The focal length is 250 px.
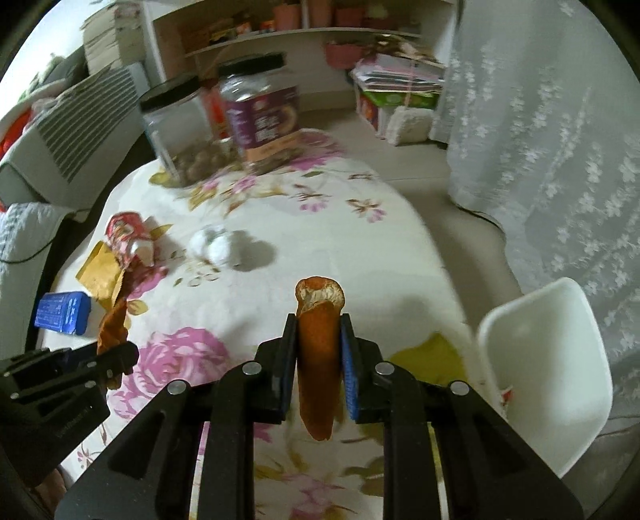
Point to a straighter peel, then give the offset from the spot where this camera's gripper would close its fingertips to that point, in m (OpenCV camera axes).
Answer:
[317, 360], offset (-0.002, 0.007, -0.026)

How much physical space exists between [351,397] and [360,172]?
0.31 m

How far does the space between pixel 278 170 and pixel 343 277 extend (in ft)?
0.63

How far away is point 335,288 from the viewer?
0.429ft

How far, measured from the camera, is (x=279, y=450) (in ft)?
0.47

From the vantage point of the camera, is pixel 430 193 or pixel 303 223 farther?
pixel 430 193

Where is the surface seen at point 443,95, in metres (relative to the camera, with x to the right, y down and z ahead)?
(0.440, -0.592, 0.647)

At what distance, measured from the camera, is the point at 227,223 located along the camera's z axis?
272 mm

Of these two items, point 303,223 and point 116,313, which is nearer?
point 116,313

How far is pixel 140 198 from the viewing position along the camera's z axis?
1.062ft

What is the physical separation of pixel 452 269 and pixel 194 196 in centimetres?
54.2

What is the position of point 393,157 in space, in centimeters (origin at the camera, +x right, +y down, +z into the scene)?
(25.8, -36.6, 79.0)

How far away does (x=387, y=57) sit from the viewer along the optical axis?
0.61 m

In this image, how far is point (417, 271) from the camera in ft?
0.75

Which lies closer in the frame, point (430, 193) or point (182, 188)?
point (182, 188)

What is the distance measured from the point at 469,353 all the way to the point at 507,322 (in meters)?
0.08

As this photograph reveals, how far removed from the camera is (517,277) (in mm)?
450

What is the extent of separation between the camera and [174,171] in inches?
12.16
